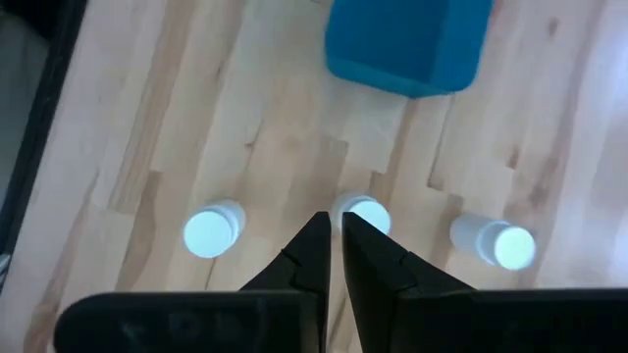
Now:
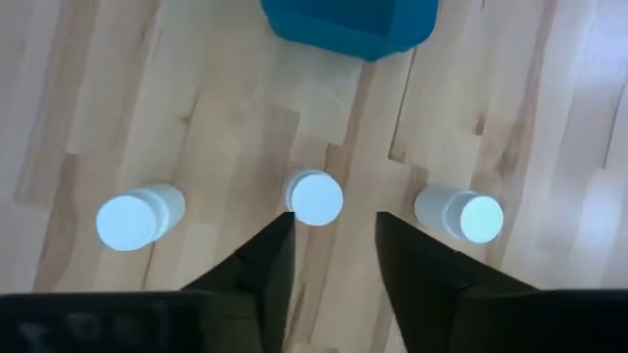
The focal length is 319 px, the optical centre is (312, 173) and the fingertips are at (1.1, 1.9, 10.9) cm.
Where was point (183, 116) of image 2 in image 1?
[247, 142]
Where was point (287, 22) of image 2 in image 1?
[342, 64]
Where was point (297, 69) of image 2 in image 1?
[348, 104]
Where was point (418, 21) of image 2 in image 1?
[459, 70]
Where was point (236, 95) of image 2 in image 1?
[294, 126]
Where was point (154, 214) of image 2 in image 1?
[230, 228]
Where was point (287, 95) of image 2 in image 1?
[338, 127]
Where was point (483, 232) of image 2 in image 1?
[515, 260]
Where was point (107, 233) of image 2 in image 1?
[192, 243]
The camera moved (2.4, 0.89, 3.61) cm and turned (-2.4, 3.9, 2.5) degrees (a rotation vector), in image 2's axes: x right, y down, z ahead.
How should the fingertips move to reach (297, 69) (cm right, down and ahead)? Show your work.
Same point in image 1: (348, 104)
Lens distortion: small
Corrected for the turn = (348, 104) rotated by (2.4, -3.9, -2.5) degrees = (323, 89)
Parallax in x = 323 - 297 = 26 px
Pixels from centre = 323 - 312 = 11 px
Depth = (focal length * move right - pixels from centre * move ahead) / parallax = (319 * 2.4 - 11 * 3.61) / 26 = (765.6 - 39.71) / 26 = 725.89 / 26 = 27.9 cm
Right of the camera = (x - centre x) * depth / focal length = (297 - 312) * 27.9 / 319 = -1.3 cm
Down from the camera = (y - centre y) * depth / focal length = (69 - 173) * 27.9 / 319 = -9.1 cm
From the fingertips = (right, down, depth) - fingertips = (-1.3, -9.1, 27.9) - (1.1, 1.9, 10.9) = (-2.4, -11.0, 17.0) cm
Would closing now pinch that exact spot? no
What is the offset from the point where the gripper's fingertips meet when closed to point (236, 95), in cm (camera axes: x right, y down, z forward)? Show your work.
Same point in image 1: (294, 126)
Lens distortion: small
Corrected for the turn = (294, 126) rotated by (2.4, -3.9, -2.5) degrees = (270, 113)
Parallax in x = 270 - 236 = 34 px
Pixels from centre = 270 - 312 = -42 px
Depth = (focal length * move right - pixels from centre * move ahead) / parallax = (319 * 2.4 - (-42) * 3.61) / 34 = (765.6 - (-151.62)) / 34 = 917.22 / 34 = 27.0 cm
Right of the camera = (x - centre x) * depth / focal length = (236 - 312) * 27.0 / 319 = -6.4 cm
Down from the camera = (y - centre y) * depth / focal length = (95 - 173) * 27.0 / 319 = -6.6 cm
From the fingertips = (right, down, depth) - fingertips = (-6.4, -6.6, 27.0) - (1.1, 1.9, 10.9) = (-7.5, -8.5, 16.1) cm
Would closing now pinch that exact spot? no
